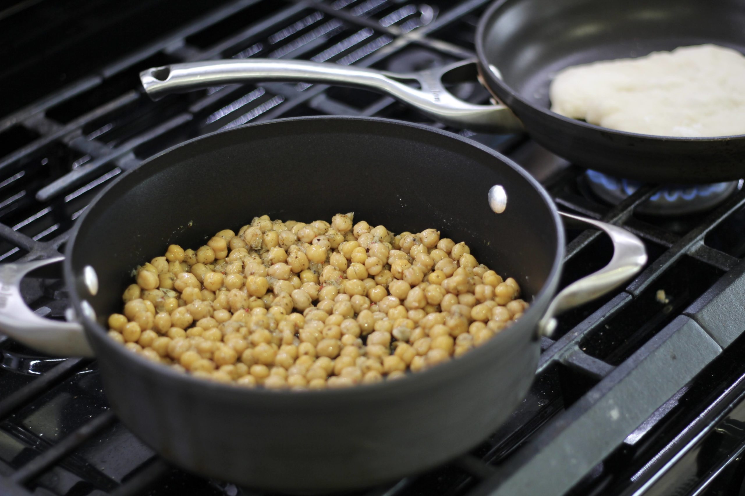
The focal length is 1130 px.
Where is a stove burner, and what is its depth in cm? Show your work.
Position in the image: (663, 196)
Endpoints: (590, 188), (724, 199)
Apparent size = sqrt((724 - 590)^2 + (199 - 188)^2) = 134 px
Real size ≈ 8.5 cm
Depth = focal length * real size / apparent size = 1130 * 8.5 / 134 = 71.7 cm
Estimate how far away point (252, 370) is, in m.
0.559
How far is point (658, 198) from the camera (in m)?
0.710
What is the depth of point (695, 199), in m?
0.712
